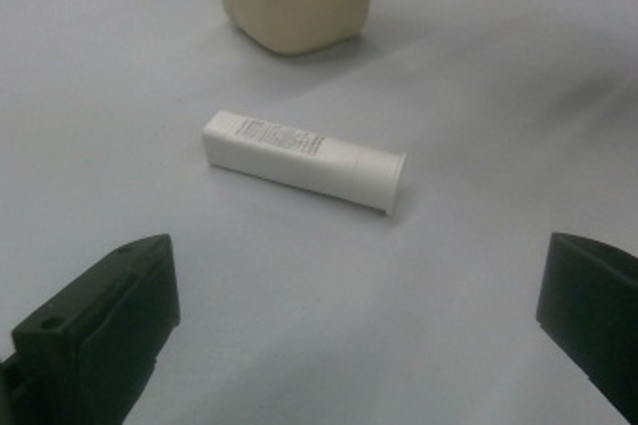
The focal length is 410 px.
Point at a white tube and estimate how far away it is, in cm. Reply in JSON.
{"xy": [303, 160], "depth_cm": 17.2}
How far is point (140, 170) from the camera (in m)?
0.189
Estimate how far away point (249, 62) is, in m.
0.255
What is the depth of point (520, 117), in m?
0.238
